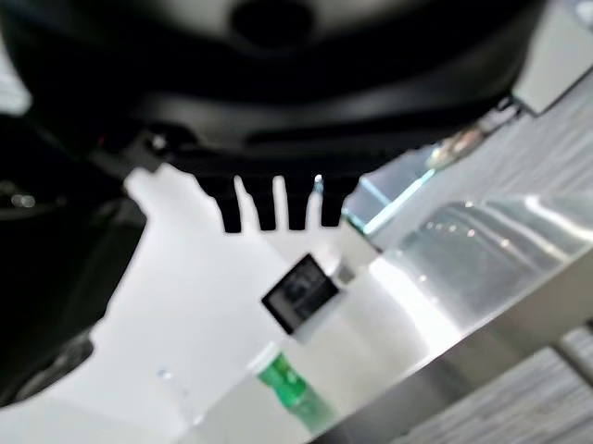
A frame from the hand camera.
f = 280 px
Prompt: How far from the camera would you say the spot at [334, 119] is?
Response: 5.0 cm

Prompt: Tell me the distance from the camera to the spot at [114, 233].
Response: 6.6 cm

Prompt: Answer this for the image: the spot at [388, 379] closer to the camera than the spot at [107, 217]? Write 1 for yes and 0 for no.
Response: 0

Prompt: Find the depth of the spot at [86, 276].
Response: 6.7 cm

